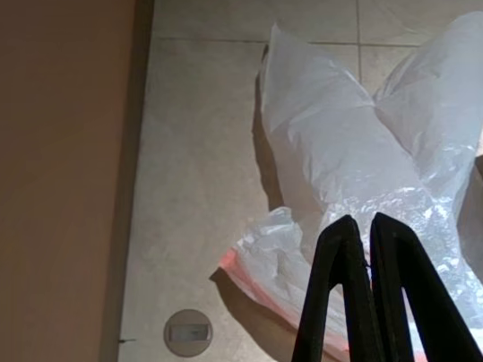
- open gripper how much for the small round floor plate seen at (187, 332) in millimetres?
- about 62 millimeters
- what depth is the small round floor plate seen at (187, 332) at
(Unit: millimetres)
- about 764 millimeters
